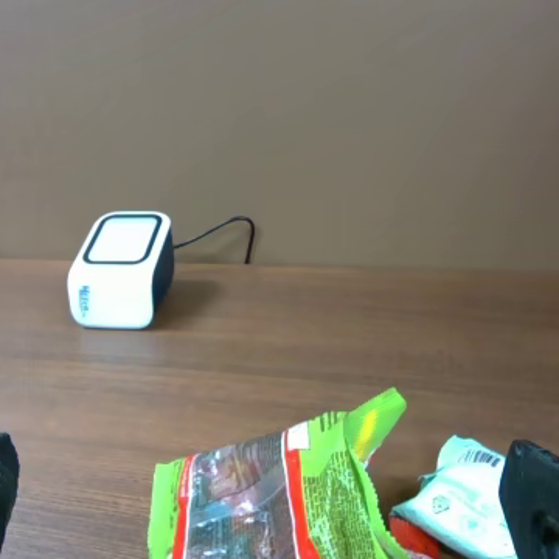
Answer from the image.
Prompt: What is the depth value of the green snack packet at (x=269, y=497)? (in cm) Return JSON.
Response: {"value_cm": 30.7}

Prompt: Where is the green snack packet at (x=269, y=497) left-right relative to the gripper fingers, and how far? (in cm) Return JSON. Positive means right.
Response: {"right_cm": 0.5}

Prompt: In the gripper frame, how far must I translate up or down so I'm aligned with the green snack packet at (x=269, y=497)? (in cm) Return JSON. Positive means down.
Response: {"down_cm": 17.8}

